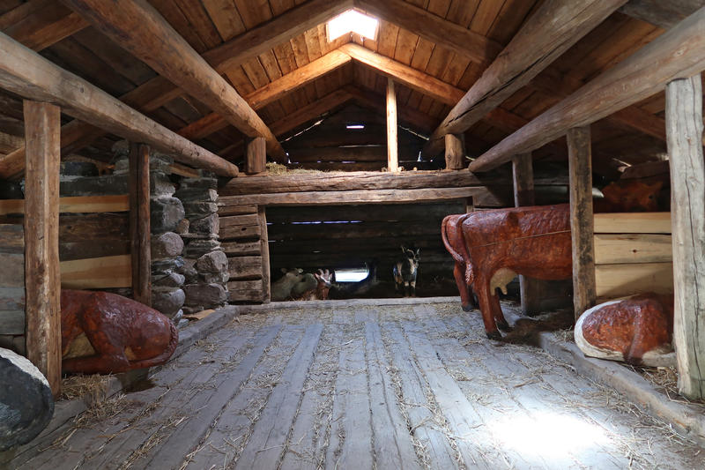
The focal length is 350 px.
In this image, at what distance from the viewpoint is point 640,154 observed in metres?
5.11

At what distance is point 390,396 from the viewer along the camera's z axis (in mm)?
2701

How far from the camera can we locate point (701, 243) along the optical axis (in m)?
2.21

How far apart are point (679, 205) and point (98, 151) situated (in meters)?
6.81

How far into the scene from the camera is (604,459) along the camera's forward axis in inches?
73.5

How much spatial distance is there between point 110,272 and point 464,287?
4.68m

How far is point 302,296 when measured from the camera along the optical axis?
8.00m

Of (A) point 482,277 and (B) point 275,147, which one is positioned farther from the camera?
(B) point 275,147

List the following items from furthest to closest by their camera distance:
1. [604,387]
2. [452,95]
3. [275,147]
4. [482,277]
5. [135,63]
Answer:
[275,147], [452,95], [482,277], [135,63], [604,387]

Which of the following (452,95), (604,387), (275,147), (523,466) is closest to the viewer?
(523,466)

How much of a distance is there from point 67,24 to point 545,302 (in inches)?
228

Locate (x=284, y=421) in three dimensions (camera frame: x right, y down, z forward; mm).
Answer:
(-464, 1268, 2354)

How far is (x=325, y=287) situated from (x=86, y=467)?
638 cm

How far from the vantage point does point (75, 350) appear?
281cm

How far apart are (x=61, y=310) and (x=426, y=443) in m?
2.91

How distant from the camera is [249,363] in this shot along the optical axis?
3.52 meters

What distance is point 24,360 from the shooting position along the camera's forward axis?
218 centimetres

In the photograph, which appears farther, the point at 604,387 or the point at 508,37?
the point at 508,37

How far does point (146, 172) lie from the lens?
3.95 m

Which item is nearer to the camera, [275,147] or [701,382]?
[701,382]

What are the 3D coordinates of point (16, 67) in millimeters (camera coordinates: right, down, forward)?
(-1972, -982, 2033)

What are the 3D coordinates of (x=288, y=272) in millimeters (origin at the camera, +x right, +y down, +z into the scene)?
(-1531, 908, 8305)

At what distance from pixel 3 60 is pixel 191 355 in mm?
2941
